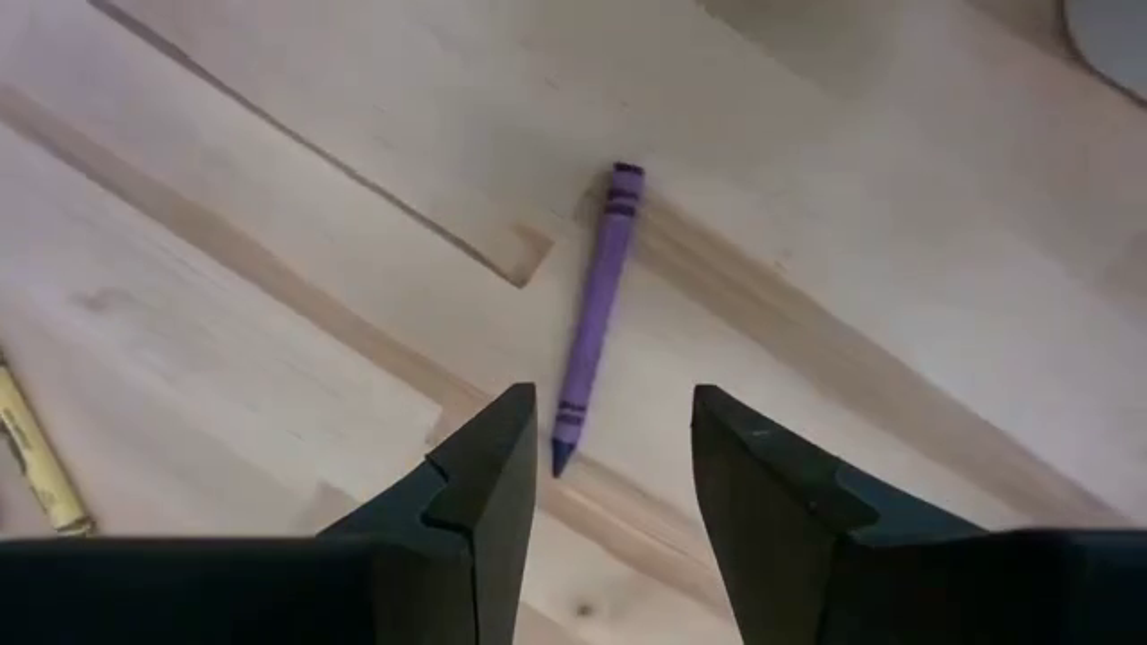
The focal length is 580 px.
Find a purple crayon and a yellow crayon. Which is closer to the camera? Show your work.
Purple crayon: at (628, 181), depth ~ 15.5 cm
Yellow crayon: at (68, 518), depth ~ 19.3 cm
Comparison: 15.5 < 19.3
Answer: purple crayon
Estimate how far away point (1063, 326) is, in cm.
15.8
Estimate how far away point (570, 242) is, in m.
0.162
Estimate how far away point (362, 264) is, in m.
0.168
